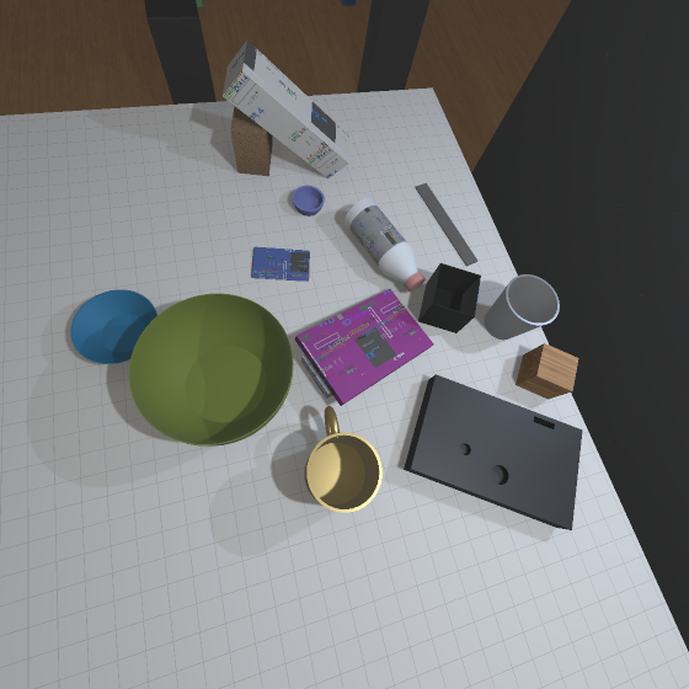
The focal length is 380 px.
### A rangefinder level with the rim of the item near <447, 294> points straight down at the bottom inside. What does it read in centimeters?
~5.9 centimeters.

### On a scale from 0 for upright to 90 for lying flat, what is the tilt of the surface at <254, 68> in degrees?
~51 deg.

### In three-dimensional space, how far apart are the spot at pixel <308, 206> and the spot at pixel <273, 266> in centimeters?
~12.3 centimeters.

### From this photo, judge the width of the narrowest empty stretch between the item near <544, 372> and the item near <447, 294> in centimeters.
~10.6 centimeters.

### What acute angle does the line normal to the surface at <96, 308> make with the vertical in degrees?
~49 deg.

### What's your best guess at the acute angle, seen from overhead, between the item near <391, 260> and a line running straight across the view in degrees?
~55 deg.

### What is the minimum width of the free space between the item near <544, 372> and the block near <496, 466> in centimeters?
~3.8 centimeters.

